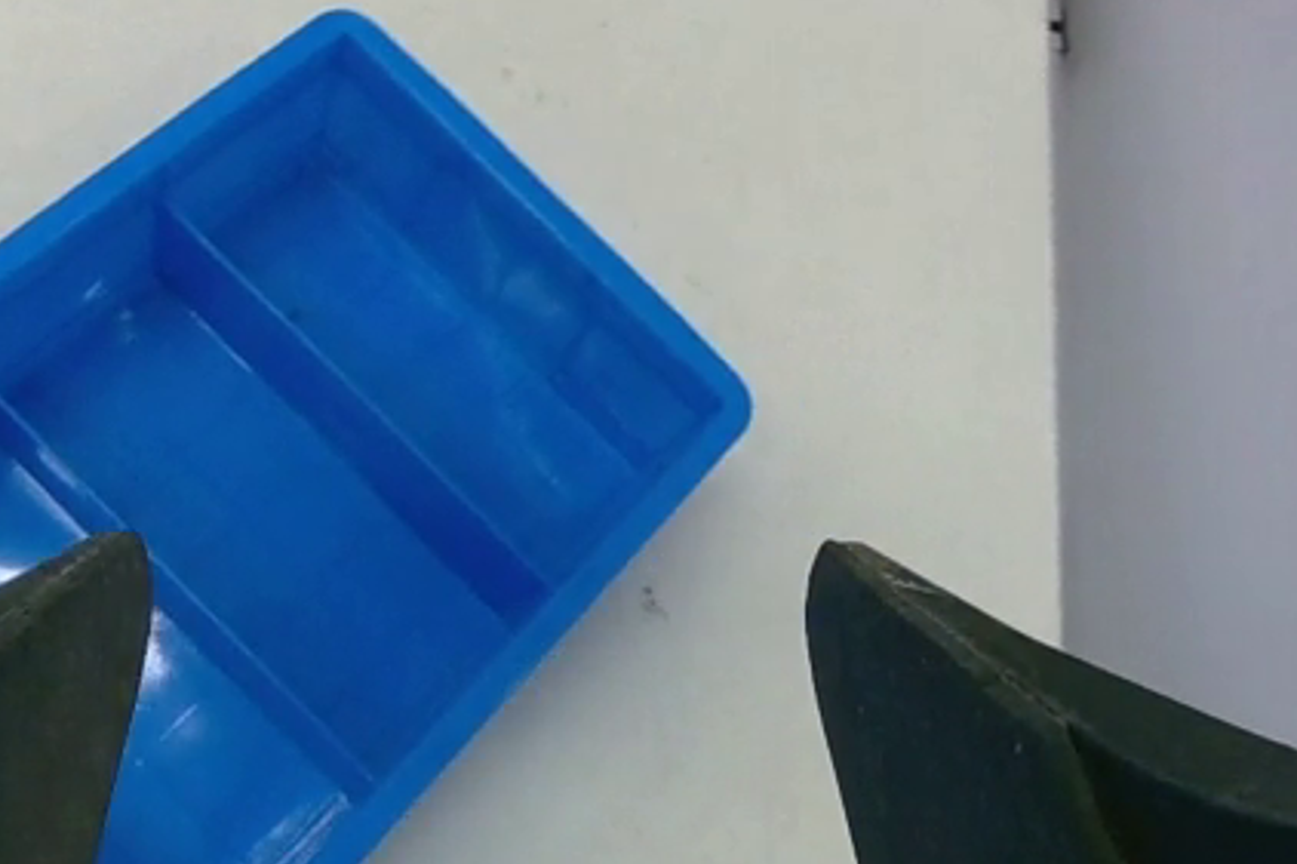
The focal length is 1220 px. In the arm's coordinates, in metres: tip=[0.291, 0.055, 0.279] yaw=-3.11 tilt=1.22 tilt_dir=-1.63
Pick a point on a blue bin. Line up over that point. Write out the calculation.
Blue bin: at (308, 225)
Spot straight below the gripper: (277, 734)
Offset right in the image ≈ 0.000 m
Offset up in the image ≈ 0.191 m
Image right, in the arm's axes = (cos(yaw), sin(yaw)) = (cos(-3.11), sin(-3.11)) = (-1.000, -0.032)
Image up, in the arm's axes = (-sin(yaw), cos(yaw)) = (0.032, -1.000)
Move = offset right * image right + offset up * image up = 0.000 * (-1.000, -0.032) + 0.191 * (0.032, -1.000) = (0.006, -0.191) m
Target = tip + move = (0.291, 0.055) + (0.006, -0.191) = (0.297, -0.136) m
Distance to move = sqrt(0.006^2 + (-0.191)^2) = 0.191 m
Lined up before moving (within 0.02 m)? 0.191 >= 0.02, so no
